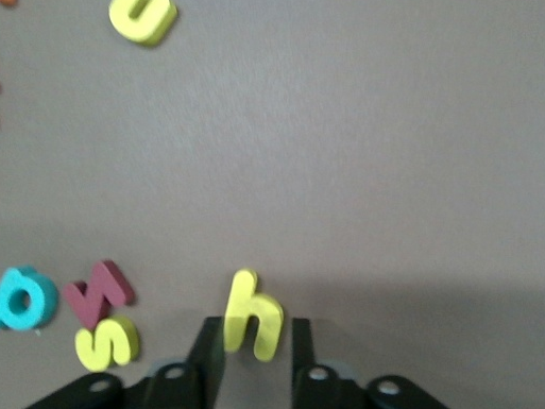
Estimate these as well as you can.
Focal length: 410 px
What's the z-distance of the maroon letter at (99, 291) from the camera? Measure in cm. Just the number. 17.9
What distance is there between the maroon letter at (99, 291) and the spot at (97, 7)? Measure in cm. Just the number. 12.8
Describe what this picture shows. Colorful letter shapes sit on a plain gray surface, with a black two-fingered gripper at the bottom edge and a yellow letter h between its fingers.
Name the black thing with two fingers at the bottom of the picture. A robot gripper
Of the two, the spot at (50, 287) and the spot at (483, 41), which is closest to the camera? spot at (483, 41)
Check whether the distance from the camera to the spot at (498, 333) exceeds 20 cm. no
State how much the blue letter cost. The photo can't show what the blue letter cost.
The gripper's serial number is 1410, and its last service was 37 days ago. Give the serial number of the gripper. The gripper's serial number is 1410.
